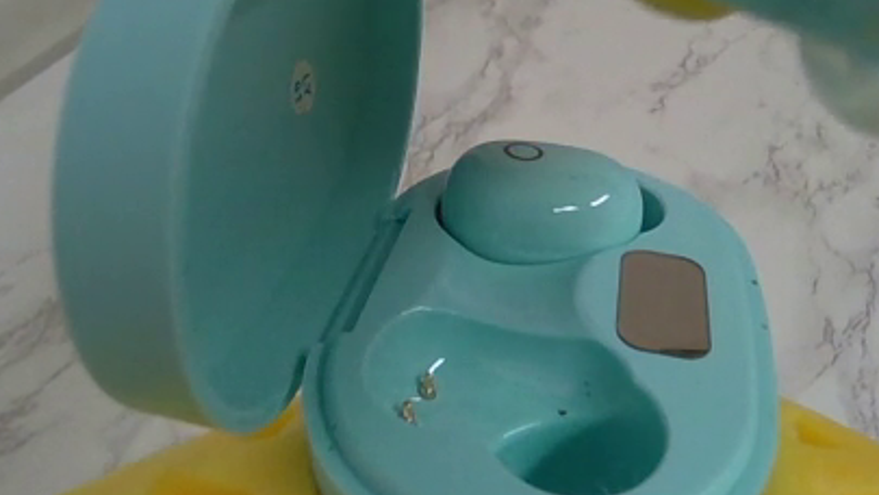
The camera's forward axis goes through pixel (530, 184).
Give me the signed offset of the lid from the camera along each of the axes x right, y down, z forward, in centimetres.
-2.3, -1.0, 7.7
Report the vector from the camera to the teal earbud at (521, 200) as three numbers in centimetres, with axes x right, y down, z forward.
-0.1, 0.2, 9.4
